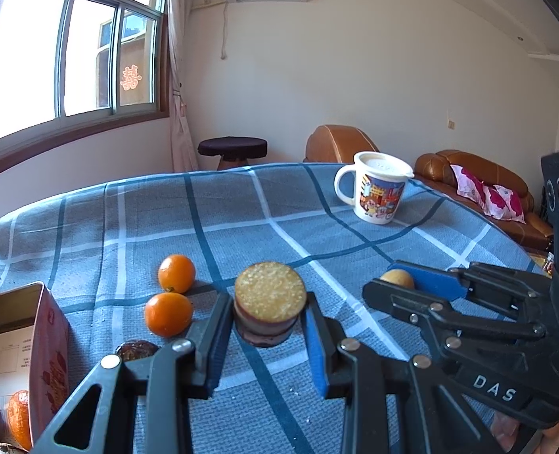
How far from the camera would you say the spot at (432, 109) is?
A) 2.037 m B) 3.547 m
A
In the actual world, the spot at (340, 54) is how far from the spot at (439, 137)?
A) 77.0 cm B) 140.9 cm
B
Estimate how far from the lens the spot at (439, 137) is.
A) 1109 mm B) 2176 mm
B
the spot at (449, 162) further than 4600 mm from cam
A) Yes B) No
B
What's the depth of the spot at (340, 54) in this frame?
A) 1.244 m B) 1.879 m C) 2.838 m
B
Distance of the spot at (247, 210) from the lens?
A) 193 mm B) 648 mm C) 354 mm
C
